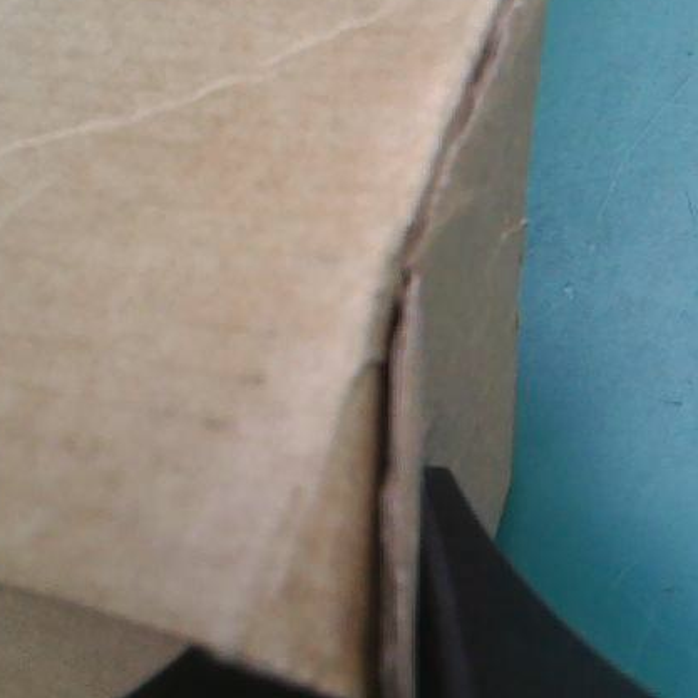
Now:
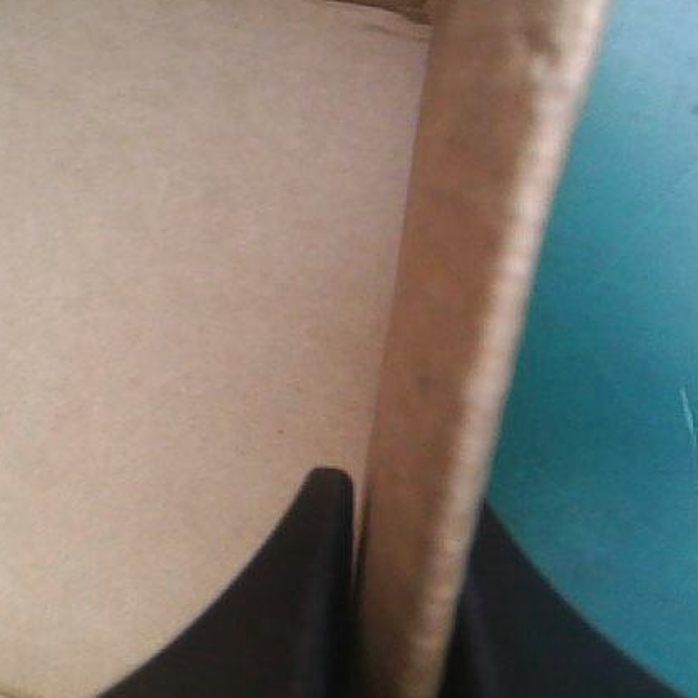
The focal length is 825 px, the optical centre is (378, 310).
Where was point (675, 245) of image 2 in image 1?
[677, 119]
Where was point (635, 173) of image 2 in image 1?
[654, 85]
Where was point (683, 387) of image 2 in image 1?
[684, 192]
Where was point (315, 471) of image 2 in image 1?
on the gripper
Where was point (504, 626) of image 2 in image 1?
on the gripper
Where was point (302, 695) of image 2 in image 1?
on the gripper
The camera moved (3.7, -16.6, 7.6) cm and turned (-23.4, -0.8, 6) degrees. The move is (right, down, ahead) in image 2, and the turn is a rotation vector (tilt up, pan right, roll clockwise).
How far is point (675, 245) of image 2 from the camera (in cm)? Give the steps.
Match in image 1: (677, 119)
Lens distortion: small
Corrected for the turn = (677, 119) rotated by (23.4, 0.8, -6) degrees = (711, -343)
Shift in y = -343 - 245 = -588 px
Pixels from centre = -343 - 310 = -653 px
Depth = (focal length * move down - pixels from centre * move ahead) / shift = (825 * (-16.6) - (-653) * 7.6) / (-588) = (-13695 - (-4962.8)) / (-588) = -8732.2 / (-588) = 14.9 cm
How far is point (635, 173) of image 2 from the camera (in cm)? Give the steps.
Match in image 1: (654, 85)
Lens distortion: small
Corrected for the turn = (654, 85) rotated by (23.4, 0.8, -6) degrees = (685, -392)
Shift in y = -392 - 173 = -565 px
Pixels from centre = -392 - 310 = -702 px
Depth = (focal length * move down - pixels from centre * move ahead) / shift = (825 * (-16.6) - (-702) * 7.6) / (-565) = (-13695 - (-5335.2)) / (-565) = -8359.8 / (-565) = 14.8 cm
